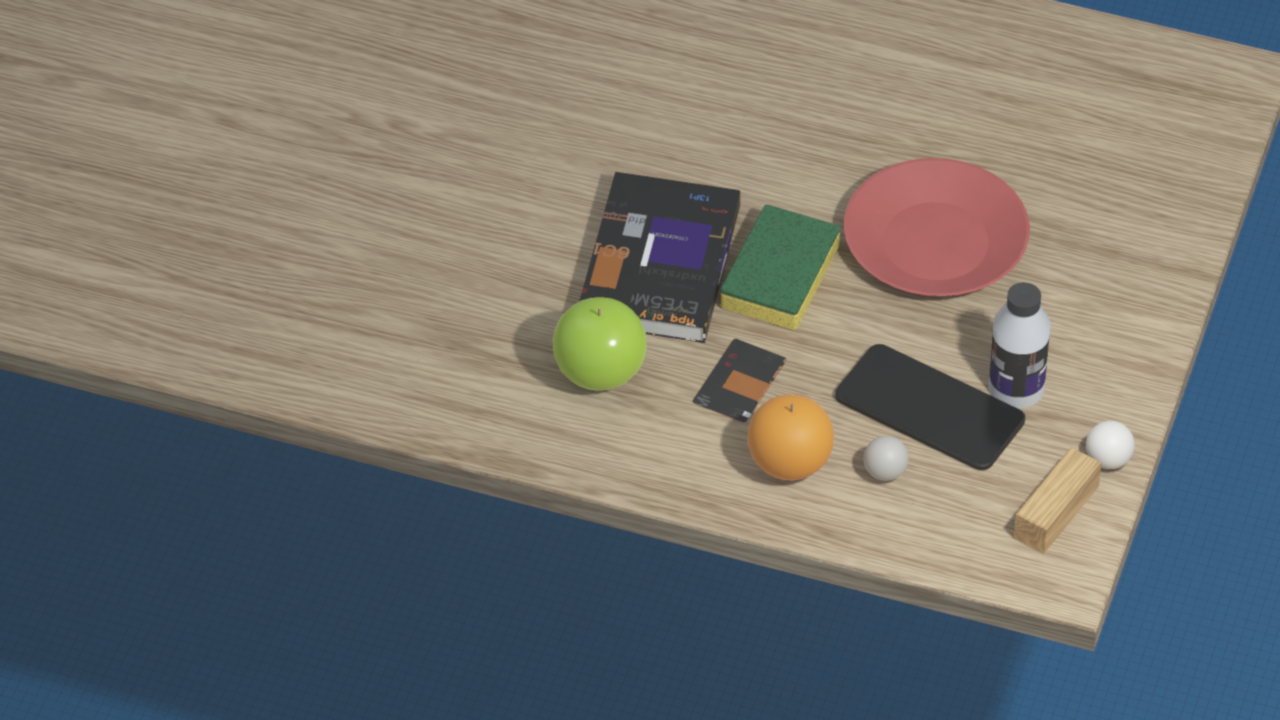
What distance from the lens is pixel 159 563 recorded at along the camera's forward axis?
551.4 centimetres

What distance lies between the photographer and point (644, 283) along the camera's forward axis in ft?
16.035

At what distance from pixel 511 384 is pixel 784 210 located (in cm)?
31.2

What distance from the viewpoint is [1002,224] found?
4.948 metres

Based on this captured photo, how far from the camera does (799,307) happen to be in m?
4.862

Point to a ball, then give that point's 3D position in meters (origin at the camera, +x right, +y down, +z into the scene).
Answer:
(1110, 444), at (0.414, 0.074, 4.742)

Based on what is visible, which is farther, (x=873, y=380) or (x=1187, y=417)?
(x=1187, y=417)

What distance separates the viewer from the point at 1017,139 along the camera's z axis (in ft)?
16.514

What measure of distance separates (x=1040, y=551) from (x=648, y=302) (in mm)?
438

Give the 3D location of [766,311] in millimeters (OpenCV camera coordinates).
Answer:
(114, -44, 4872)

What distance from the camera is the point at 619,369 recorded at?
478.6 centimetres

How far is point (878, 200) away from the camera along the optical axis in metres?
4.964

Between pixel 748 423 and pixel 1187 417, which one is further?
pixel 1187 417

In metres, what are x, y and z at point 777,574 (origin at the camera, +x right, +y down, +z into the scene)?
(0.141, 0.219, 5.505)

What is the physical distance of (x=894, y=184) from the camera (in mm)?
4974

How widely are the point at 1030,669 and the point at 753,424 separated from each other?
0.792 metres

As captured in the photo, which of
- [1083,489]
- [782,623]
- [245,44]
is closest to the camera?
[1083,489]

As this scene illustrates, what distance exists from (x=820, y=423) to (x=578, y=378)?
228 mm
